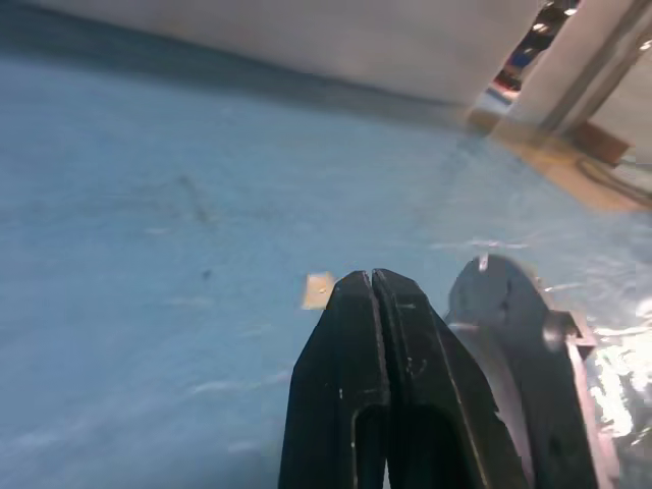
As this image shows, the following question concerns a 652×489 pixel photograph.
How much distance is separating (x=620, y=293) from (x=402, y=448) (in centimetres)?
48.7

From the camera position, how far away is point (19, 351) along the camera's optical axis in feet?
0.50

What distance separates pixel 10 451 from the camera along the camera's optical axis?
12.8cm

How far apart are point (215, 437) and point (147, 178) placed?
18.4 cm

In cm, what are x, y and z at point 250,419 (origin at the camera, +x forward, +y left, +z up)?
(16.6, 3.2, -7.1)

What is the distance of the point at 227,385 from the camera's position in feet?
0.57

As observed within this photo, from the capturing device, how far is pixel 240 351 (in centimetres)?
19.1

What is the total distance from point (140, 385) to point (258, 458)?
2.18 inches

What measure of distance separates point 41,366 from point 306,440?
144 mm

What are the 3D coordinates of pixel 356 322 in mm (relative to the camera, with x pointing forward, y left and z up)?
(73, -5, -13)

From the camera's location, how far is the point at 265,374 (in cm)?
18.6

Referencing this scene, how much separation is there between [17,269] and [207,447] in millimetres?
120

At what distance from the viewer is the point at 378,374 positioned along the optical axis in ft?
0.20

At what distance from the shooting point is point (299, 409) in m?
0.06

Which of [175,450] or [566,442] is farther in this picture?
[175,450]

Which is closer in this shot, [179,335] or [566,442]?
[566,442]

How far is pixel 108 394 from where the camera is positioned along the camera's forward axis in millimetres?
152

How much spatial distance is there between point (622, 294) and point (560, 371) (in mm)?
451

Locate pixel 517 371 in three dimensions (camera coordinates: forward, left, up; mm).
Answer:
(97, -46, -30)

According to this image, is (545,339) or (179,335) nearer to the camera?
(545,339)

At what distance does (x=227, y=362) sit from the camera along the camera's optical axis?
18.4 cm

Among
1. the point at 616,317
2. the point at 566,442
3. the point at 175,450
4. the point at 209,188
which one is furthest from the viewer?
the point at 616,317

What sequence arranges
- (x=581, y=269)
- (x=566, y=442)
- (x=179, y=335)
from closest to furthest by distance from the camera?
(x=566, y=442), (x=179, y=335), (x=581, y=269)
